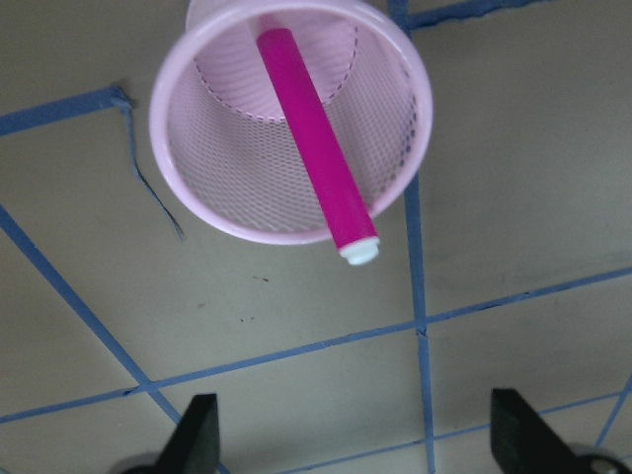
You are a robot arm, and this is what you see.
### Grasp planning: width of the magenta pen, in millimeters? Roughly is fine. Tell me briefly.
Close to 14 mm.

